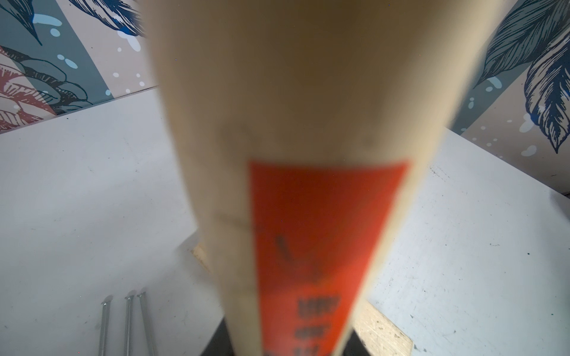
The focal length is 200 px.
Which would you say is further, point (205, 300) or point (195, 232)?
point (195, 232)

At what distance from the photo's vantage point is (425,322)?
0.727ft

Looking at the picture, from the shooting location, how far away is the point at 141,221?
243mm

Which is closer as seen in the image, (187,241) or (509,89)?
(187,241)

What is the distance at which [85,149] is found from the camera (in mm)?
291

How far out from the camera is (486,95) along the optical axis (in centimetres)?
43.0

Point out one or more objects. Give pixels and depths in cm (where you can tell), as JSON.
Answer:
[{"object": "speckled block", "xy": [383, 334], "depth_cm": 17.4}, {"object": "hammer", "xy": [308, 117]}]

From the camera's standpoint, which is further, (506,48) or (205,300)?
(506,48)

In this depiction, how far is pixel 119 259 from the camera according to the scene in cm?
21.7

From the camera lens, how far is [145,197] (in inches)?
10.32

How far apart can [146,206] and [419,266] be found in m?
0.36

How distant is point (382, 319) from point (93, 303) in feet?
0.89

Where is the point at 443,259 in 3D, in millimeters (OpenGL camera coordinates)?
(216, -108, -269)

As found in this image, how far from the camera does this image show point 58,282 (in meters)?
0.20

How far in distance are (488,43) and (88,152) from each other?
723 mm

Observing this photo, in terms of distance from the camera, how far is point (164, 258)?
0.732ft

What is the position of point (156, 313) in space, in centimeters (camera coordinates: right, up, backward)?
(-12.3, -12.7, -19.4)

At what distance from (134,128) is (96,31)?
16.4cm
